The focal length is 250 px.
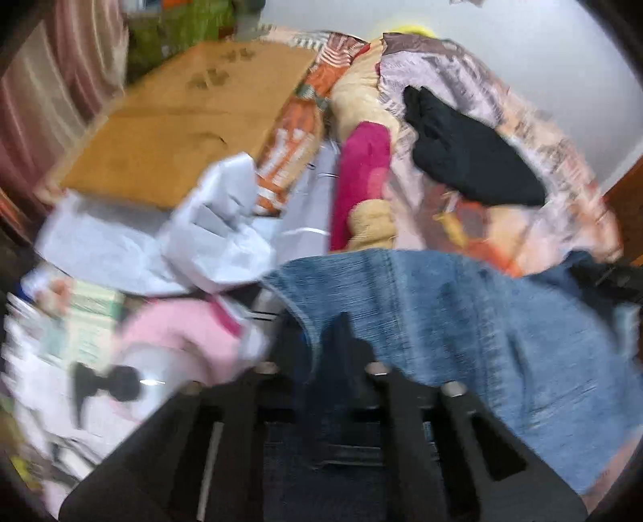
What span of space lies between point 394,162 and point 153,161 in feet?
0.901

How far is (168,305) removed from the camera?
0.781 feet

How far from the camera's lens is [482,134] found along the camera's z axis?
1.071 ft

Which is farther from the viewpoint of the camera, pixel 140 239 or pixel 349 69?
pixel 349 69

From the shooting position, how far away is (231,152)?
0.821 ft

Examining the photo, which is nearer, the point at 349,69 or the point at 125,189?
the point at 125,189

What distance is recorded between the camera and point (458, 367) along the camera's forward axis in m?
0.101

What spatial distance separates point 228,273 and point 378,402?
0.183 metres

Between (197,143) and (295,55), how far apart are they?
347 millimetres

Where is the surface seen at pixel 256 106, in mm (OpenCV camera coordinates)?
(-93, -216, 292)

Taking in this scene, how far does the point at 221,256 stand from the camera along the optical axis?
0.210 meters

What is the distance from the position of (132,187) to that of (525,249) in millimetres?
464

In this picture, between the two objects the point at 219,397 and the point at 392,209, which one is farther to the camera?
the point at 392,209

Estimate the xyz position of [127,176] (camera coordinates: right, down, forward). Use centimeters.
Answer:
(-23.7, -10.0, 21.7)

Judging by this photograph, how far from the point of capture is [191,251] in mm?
187

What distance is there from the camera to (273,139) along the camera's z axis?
32.0cm

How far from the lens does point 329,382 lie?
3.55 inches
